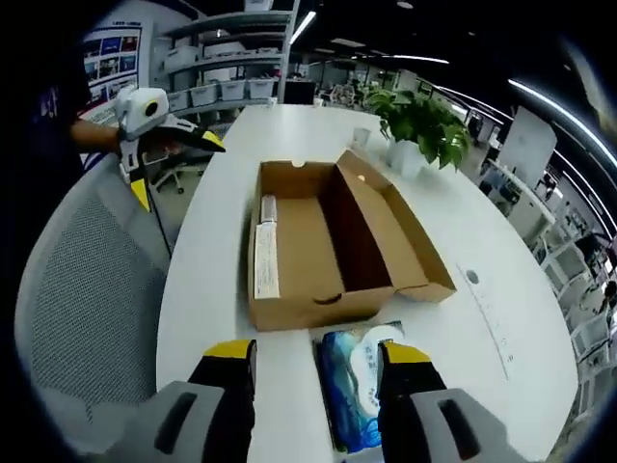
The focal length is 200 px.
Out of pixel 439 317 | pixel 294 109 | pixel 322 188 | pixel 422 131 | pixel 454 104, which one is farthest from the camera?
pixel 454 104

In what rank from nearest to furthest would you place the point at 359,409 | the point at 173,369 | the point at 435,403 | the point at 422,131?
the point at 435,403, the point at 359,409, the point at 173,369, the point at 422,131

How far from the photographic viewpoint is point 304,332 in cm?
25.1

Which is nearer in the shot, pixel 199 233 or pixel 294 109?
pixel 199 233

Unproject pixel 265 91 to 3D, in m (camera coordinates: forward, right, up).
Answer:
(1.697, -0.577, 1.732)

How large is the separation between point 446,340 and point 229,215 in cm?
45.6

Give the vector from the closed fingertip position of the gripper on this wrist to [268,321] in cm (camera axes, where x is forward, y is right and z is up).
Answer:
(8.7, -6.7, -2.7)

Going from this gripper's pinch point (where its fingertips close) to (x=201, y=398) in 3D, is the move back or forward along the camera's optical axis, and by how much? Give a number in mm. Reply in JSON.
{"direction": "back", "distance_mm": 80}

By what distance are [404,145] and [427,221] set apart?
0.286 metres

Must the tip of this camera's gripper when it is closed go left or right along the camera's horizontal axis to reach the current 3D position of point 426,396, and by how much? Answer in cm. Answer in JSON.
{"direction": "right", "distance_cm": 2.7}

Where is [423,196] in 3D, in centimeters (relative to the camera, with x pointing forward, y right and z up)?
(55.3, 32.5, 16.0)

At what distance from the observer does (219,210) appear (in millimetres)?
381

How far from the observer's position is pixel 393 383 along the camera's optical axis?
64 mm

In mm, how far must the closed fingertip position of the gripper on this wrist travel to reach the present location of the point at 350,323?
148

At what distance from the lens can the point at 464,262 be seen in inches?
15.23

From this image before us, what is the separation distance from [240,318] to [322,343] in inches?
4.48

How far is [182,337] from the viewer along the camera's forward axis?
0.694 feet

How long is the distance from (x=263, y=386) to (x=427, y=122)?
2.369 feet

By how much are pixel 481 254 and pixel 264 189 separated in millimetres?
571

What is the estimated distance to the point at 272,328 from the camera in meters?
0.234

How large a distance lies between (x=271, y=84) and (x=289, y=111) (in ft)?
3.543

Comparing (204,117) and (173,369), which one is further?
(204,117)

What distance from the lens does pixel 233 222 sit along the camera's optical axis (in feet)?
1.198

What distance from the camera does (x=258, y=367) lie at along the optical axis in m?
0.210

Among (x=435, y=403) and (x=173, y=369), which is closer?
(x=435, y=403)

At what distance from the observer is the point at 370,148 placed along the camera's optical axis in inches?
30.17

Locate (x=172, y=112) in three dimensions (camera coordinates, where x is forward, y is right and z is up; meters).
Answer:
(1.472, -1.660, 1.548)
